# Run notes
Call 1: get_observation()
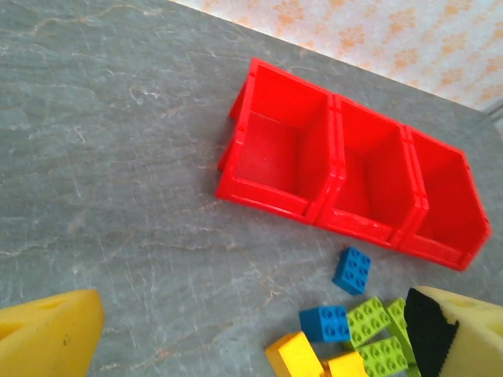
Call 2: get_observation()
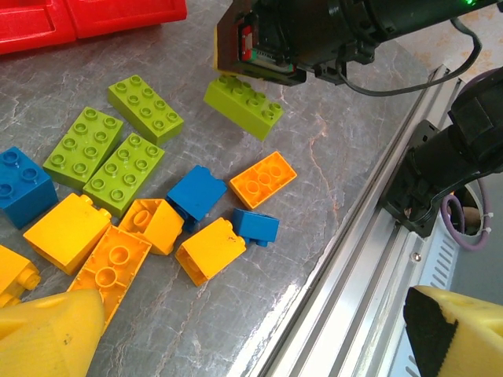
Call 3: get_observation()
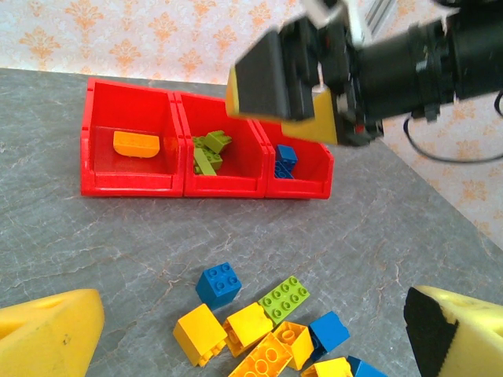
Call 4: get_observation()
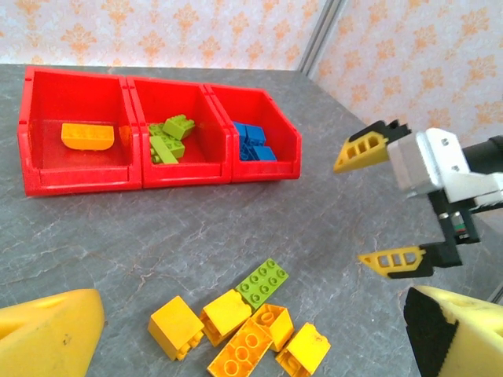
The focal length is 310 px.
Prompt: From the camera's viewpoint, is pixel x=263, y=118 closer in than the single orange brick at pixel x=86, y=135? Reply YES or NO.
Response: NO

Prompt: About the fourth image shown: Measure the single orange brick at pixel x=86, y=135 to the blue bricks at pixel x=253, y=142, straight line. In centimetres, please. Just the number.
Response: 25.2

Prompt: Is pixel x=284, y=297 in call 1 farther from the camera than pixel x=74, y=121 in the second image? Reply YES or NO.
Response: YES

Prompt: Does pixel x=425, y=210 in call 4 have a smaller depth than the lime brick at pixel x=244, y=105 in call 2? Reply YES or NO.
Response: NO

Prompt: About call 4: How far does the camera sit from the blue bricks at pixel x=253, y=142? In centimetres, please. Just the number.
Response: 52.3

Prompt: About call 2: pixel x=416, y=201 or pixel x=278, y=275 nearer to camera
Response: pixel x=278, y=275

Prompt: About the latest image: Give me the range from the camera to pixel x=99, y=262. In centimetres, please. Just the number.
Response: 32.4

